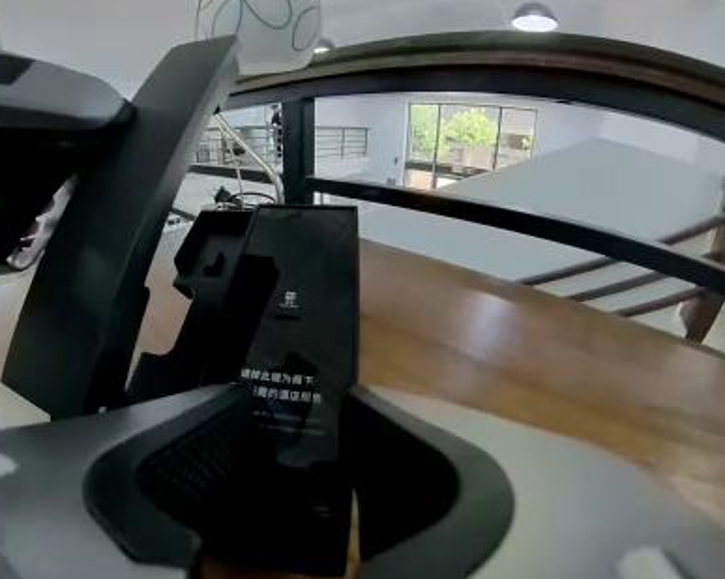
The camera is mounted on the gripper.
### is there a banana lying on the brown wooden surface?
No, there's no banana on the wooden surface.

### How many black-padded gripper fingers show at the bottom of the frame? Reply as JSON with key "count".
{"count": 2}

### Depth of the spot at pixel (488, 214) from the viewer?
roughly 37.8cm

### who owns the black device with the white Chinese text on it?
Can't tell who owns it from the photo.

